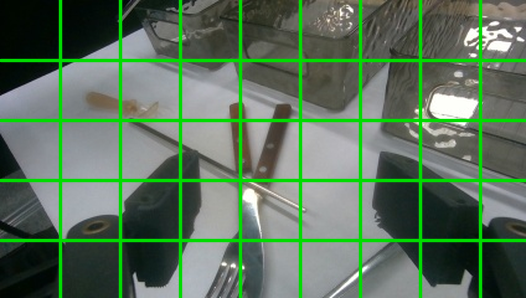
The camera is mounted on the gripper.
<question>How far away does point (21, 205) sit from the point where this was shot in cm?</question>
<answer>Looks like 128.7 cm.</answer>
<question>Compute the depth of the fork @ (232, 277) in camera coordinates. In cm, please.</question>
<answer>Somewhere near 16.9 cm.</answer>
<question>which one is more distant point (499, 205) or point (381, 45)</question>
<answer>Point (381, 45).</answer>
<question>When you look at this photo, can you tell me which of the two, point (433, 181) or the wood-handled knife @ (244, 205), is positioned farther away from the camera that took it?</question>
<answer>The wood-handled knife @ (244, 205), by depth.</answer>
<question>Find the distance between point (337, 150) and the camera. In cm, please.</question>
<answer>I'd say 23.6 cm.</answer>
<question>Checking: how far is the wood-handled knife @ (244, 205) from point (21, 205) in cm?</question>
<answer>About 159.1 cm apart.</answer>
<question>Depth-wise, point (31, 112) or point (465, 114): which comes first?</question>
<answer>Point (465, 114) sits closer.</answer>
